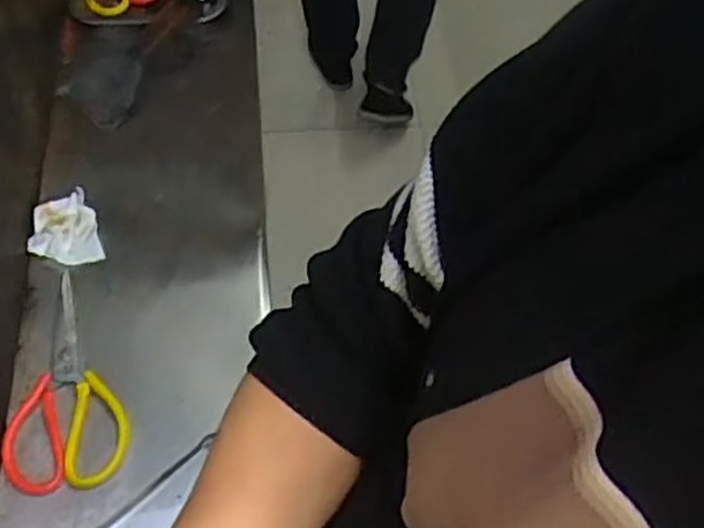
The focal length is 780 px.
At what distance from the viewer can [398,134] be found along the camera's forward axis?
6.315 feet

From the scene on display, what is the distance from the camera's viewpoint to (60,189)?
0.87 m

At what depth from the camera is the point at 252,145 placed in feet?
3.13

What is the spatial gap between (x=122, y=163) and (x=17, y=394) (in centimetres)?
28.3

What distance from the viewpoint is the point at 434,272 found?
0.35 meters

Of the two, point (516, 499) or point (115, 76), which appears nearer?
point (516, 499)

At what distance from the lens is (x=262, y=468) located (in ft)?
1.43

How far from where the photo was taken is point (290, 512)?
17.19 inches

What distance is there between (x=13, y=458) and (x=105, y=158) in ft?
1.14

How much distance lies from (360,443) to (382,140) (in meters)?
1.51

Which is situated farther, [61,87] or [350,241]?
[61,87]

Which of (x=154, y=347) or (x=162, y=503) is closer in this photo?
(x=162, y=503)

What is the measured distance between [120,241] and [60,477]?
0.26m

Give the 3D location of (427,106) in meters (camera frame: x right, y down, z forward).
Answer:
(0.186, -0.387, 1.913)

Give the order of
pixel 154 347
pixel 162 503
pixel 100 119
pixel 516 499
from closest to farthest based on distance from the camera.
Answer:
pixel 516 499 → pixel 162 503 → pixel 154 347 → pixel 100 119

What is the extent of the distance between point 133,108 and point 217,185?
0.14 metres

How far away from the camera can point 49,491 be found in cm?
70.9

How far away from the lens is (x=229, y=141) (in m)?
0.95

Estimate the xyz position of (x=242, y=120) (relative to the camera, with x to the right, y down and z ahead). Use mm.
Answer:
(-135, -179, 963)

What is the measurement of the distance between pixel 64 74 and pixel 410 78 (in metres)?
0.98

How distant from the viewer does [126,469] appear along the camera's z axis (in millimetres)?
724

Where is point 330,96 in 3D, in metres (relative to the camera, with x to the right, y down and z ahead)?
(-0.063, -0.492, 2.275)

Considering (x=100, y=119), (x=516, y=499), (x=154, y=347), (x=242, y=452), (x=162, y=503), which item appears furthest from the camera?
(x=100, y=119)
